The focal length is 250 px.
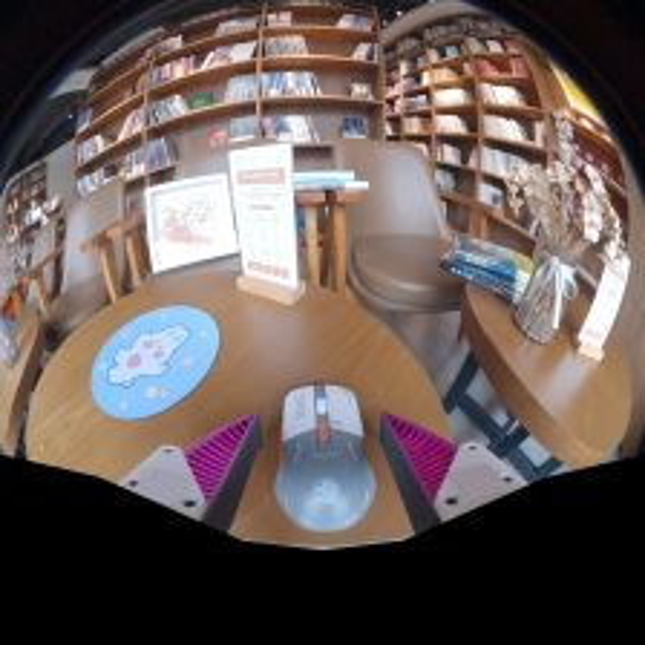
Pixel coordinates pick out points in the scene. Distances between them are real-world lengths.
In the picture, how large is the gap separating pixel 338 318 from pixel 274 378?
121 mm

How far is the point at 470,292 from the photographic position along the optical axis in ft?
1.298

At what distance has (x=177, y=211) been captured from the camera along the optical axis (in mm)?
642

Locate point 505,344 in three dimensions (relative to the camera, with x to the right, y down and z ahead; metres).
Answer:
(0.259, 0.032, 0.287)

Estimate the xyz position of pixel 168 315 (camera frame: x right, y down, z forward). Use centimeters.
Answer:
(-23.1, -0.9, 32.7)

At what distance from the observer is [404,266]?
0.684 m

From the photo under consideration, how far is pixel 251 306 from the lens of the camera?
347mm

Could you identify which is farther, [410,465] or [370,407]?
[370,407]

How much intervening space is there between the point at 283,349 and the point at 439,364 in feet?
2.997

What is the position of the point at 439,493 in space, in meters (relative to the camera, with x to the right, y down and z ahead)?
(0.042, 0.062, 0.066)

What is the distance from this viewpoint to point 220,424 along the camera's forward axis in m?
0.200

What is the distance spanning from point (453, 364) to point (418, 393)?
2.974 ft

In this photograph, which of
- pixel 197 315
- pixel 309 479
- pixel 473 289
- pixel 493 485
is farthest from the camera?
pixel 473 289

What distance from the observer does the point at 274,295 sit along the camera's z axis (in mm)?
357

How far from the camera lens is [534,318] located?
277mm

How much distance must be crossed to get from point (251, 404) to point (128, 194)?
7.372 feet

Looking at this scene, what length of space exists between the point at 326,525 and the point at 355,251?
75.5 centimetres

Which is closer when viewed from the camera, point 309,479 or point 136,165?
point 309,479

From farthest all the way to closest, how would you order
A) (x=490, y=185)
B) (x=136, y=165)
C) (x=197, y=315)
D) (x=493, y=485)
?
(x=490, y=185) → (x=136, y=165) → (x=197, y=315) → (x=493, y=485)

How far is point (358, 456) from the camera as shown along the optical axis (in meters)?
0.150

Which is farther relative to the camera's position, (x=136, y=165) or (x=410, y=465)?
(x=136, y=165)

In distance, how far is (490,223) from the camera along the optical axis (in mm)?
1887

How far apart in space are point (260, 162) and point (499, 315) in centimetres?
42.0
